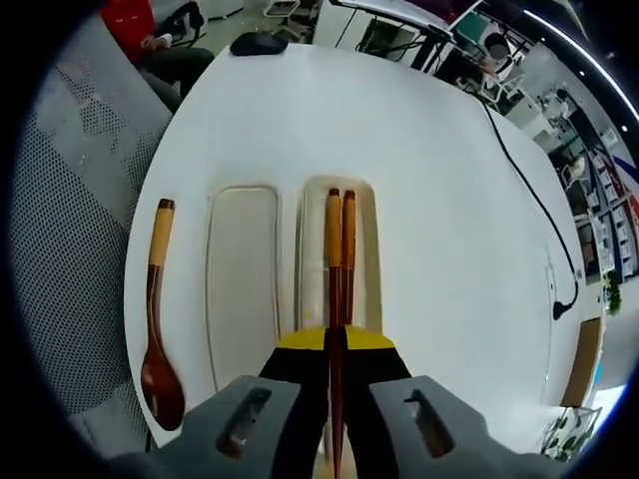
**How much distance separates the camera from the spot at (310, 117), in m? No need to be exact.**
Its depth is about 0.20 m.

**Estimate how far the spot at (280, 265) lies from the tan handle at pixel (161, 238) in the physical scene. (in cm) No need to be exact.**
Around 10 cm.

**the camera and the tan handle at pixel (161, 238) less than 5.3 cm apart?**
no

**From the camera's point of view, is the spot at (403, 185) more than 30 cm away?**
no

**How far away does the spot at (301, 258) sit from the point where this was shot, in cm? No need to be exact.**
Roughly 15 cm.

